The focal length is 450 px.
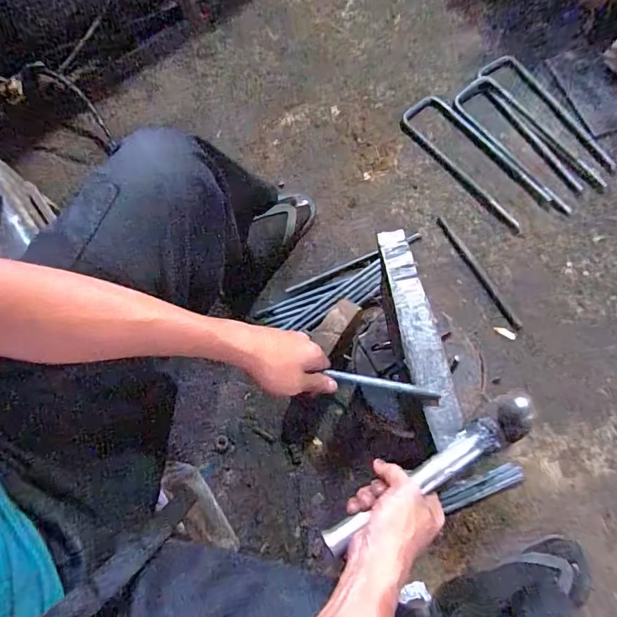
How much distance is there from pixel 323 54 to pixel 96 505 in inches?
42.42

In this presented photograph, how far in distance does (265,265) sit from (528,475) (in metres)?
0.627

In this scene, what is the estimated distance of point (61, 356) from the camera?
0.372m

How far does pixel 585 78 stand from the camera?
3.371 feet

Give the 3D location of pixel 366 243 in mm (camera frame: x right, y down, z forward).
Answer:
(121, -136, 959)

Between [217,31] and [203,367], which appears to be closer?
[203,367]

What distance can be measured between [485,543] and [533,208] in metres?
0.661

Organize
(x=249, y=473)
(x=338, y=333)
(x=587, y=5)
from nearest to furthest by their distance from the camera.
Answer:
(x=338, y=333)
(x=249, y=473)
(x=587, y=5)

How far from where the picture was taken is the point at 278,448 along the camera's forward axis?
0.856 meters

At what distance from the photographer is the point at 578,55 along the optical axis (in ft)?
3.363

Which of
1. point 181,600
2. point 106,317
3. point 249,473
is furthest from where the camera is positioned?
point 249,473

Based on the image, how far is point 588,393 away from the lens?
860 millimetres

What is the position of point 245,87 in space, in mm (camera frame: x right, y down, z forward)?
(-147, -517, 1051)

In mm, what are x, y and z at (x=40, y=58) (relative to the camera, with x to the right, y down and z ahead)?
(-640, -596, 1056)

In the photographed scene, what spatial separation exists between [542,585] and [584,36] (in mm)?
1107

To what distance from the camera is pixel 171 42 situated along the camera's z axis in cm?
109.2

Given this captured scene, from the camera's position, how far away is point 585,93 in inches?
40.60

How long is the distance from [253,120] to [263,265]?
14.55 inches

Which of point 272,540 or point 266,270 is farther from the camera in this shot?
point 266,270

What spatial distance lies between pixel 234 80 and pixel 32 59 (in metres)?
0.486

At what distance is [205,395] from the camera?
0.872 m

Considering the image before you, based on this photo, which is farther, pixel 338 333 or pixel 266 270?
pixel 266 270

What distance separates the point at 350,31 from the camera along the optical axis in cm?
111.7
